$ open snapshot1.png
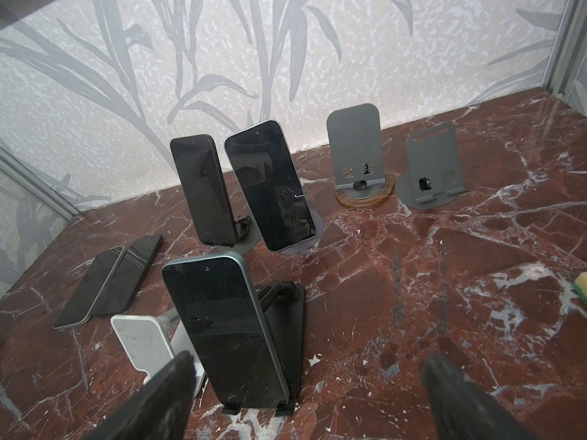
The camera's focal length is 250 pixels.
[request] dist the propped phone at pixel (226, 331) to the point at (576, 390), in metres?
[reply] The distance of the propped phone at pixel (226, 331) from the point at (576, 390) is about 0.273 m.
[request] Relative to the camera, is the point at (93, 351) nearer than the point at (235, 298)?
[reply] no
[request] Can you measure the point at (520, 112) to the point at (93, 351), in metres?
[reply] The Euclidean distance from the point at (520, 112) to the point at (93, 351) measures 0.744 m.
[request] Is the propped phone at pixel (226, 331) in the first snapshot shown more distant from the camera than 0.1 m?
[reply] yes
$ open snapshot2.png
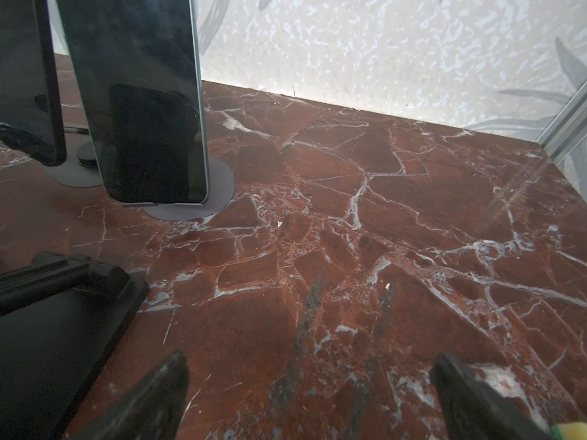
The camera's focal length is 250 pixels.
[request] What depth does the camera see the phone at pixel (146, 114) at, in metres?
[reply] The estimated depth of the phone at pixel (146, 114) from the camera is 0.166 m.
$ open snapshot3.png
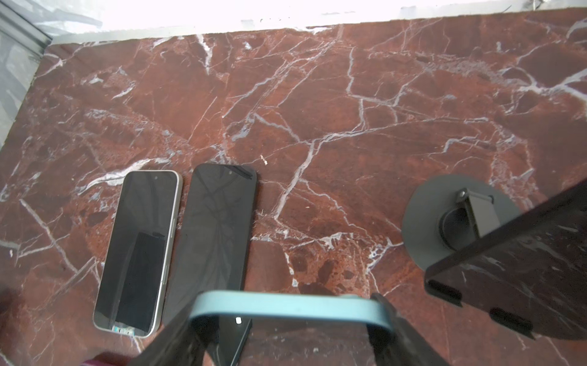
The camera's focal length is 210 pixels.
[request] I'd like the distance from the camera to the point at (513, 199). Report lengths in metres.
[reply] The z-distance from the camera to the point at (513, 199) is 0.162 m.
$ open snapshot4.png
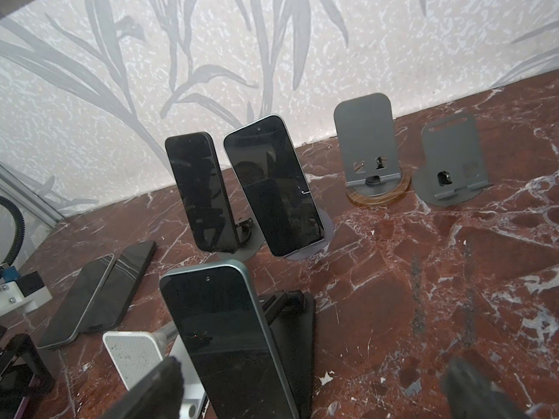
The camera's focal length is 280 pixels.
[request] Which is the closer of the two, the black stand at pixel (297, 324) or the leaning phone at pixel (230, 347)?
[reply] Of the leaning phone at pixel (230, 347) and the black stand at pixel (297, 324), the one nearer the lens is the leaning phone.
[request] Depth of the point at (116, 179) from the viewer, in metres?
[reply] The distance from the camera to the point at (116, 179) is 0.739 m.
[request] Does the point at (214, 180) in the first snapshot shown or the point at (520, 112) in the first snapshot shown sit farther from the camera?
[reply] Of the point at (214, 180) in the first snapshot shown and the point at (520, 112) in the first snapshot shown, the more distant from the viewpoint is the point at (520, 112) in the first snapshot shown.
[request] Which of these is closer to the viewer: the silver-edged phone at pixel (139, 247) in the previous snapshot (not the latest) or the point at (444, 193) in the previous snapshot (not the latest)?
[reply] Weighing the silver-edged phone at pixel (139, 247) in the previous snapshot (not the latest) against the point at (444, 193) in the previous snapshot (not the latest) for camera distance, the nearer is the point at (444, 193) in the previous snapshot (not the latest).
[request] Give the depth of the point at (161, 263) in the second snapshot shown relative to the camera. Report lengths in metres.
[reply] The camera sees the point at (161, 263) in the second snapshot shown at a depth of 0.192 m.
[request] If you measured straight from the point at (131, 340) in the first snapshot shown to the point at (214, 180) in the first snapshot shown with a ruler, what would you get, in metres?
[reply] distance from the point at (131, 340) in the first snapshot shown to the point at (214, 180) in the first snapshot shown is roughly 0.188 m
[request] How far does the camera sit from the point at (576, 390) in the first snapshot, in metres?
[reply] Seen from the camera, the point at (576, 390) in the first snapshot lies at a depth of 0.176 m.
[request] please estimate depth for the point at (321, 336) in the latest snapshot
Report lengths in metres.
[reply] The point at (321, 336) in the latest snapshot is at a depth of 0.291 m.
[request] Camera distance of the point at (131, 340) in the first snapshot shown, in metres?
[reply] The point at (131, 340) in the first snapshot shown sits 0.258 m from the camera.
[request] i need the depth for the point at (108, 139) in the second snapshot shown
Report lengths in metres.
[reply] The point at (108, 139) in the second snapshot shown sits 0.171 m from the camera.
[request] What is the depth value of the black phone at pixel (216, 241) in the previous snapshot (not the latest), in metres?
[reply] The range from the camera to the black phone at pixel (216, 241) in the previous snapshot (not the latest) is 0.193 m.
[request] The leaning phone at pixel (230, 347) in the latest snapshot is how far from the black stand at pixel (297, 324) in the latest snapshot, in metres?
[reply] In the real scene, the black stand at pixel (297, 324) in the latest snapshot and the leaning phone at pixel (230, 347) in the latest snapshot are separated by 0.104 m, point to point.
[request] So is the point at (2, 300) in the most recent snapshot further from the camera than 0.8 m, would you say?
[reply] no
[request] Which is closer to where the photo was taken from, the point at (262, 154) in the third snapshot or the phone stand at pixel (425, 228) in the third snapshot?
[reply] Between the point at (262, 154) in the third snapshot and the phone stand at pixel (425, 228) in the third snapshot, the one more in the foreground is the phone stand at pixel (425, 228) in the third snapshot.
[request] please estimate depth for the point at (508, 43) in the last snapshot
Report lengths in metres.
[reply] The camera is separated from the point at (508, 43) in the last snapshot by 0.430 m.
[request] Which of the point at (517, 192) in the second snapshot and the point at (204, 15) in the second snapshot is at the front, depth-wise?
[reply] For the point at (517, 192) in the second snapshot versus the point at (204, 15) in the second snapshot, closer to the camera is the point at (517, 192) in the second snapshot.
